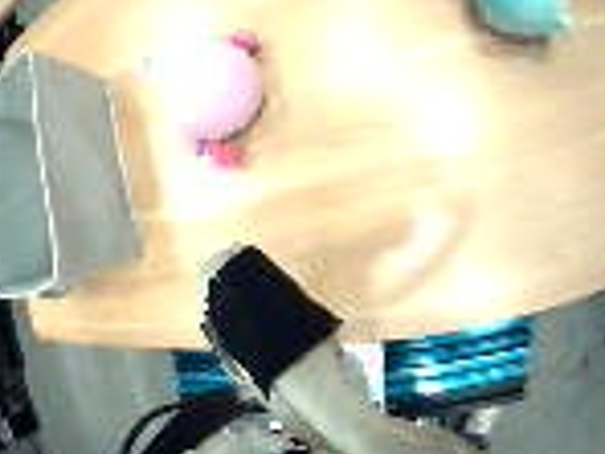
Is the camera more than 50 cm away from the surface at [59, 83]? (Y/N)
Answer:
N
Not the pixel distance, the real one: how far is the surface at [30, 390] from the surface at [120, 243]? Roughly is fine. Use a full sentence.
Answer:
As the crow flies, the surface at [30, 390] to the surface at [120, 243] is 251 cm.
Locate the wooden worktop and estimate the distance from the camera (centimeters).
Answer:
[402, 169], 36 cm
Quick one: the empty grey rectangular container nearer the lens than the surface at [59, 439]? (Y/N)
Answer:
Y
